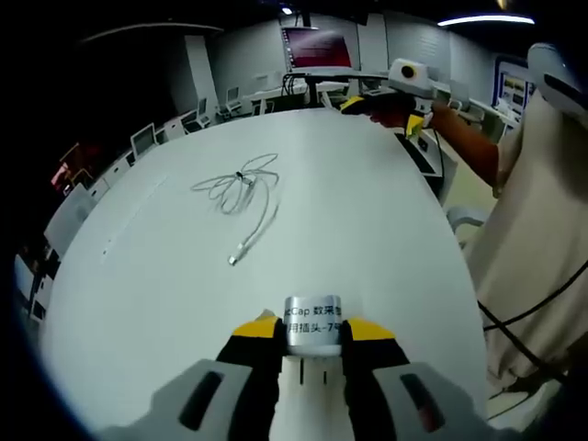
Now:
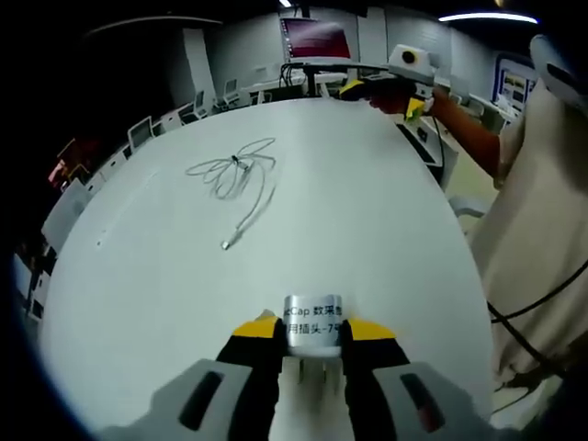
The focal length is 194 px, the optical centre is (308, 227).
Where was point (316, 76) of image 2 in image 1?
[317, 85]
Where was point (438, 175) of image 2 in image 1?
[438, 185]
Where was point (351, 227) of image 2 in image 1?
[351, 244]
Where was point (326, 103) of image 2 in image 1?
[329, 114]
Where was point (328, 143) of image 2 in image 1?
[330, 158]
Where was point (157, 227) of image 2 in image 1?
[164, 239]
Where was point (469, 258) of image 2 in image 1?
[464, 271]
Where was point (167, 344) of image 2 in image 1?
[178, 352]
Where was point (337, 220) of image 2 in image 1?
[338, 237]
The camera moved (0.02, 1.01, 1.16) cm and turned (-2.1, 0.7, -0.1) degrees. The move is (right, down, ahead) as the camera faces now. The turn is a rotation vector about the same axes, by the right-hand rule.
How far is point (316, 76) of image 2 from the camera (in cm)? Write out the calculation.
In image 1: (317, 85)
Lens distortion: too large to triangulate
Depth by eye ≈ 135.5 cm
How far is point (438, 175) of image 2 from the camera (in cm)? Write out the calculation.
In image 1: (438, 185)
Lens distortion: too large to triangulate
Depth by eye ≈ 41.0 cm
